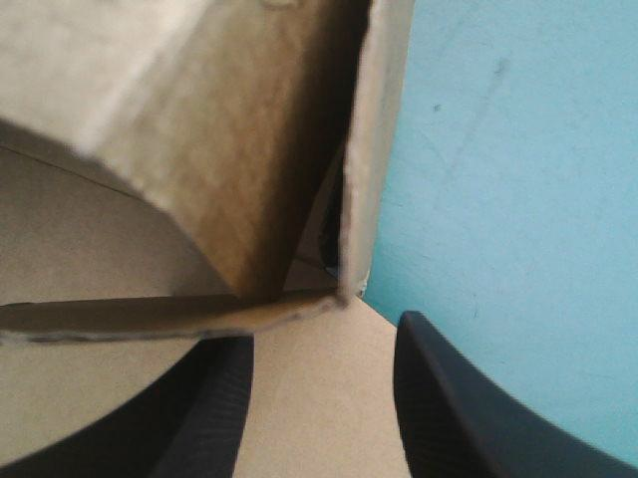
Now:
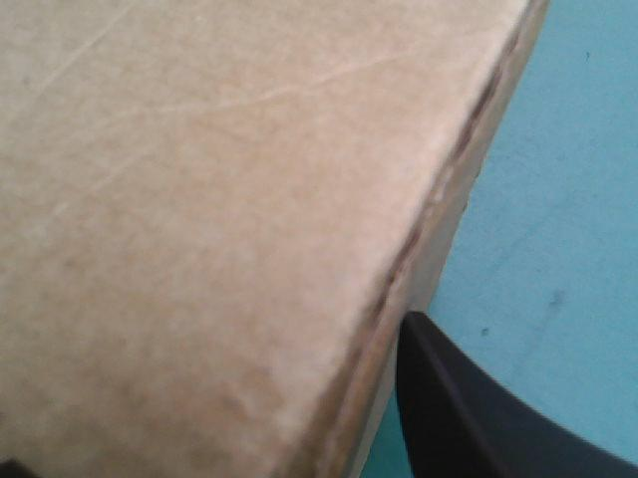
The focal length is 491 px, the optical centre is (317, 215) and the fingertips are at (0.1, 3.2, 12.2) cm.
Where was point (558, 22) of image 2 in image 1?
out of view
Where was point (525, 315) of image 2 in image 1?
[472, 86]
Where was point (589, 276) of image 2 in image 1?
[530, 41]
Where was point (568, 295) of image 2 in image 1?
[511, 62]
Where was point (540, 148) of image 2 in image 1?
out of view
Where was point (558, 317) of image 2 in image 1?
[503, 83]
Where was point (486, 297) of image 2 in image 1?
[436, 76]
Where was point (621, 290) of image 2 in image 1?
[560, 50]
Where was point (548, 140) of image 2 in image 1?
out of view
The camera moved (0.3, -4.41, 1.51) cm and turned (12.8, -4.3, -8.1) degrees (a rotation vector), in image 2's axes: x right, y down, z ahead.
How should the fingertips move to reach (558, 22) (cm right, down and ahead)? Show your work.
Match in image 1: out of view, so can't triangulate
Depth ≈ 29.4 cm
Right of the camera ≈ 14.2 cm
Down from the camera ≈ -11.5 cm
Offset = (right, down, depth) - fingertips = (14.2, -11.5, 29.4) - (0.1, 3.2, 12.2) = (14.1, -14.7, 17.2) cm
Between the fingers? no
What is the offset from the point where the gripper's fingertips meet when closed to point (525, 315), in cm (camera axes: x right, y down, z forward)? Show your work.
Match in image 1: (472, 86)
Lens distortion: small
Without the rotation = (472, 86) rotated by (-12.8, 4.3, 8.1) degrees = (518, 222)
Disparity in y = 222 - 315 = -93 px
Pixels from centre = 222 - 215 = 7 px
Depth = (focal length * move down - pixels from centre * move ahead) / disparity = (491 * (-4.41) - 7 * 1.51) / (-93) = (-2165.31 - 10.57) / (-93) = -2175.88 / (-93) = 23.4 cm
Right of the camera = (x - centre x) * depth / focal length = (525 - 317) * 23.4 / 491 = 9.9 cm
Down from the camera = (y - centre y) * depth / focal length = (315 - 215) * 23.4 / 491 = 4.8 cm
Offset = (right, down, depth) - fingertips = (9.9, 4.8, 23.4) - (0.1, 3.2, 12.2) = (9.8, 1.6, 11.2) cm
Between the fingers? no
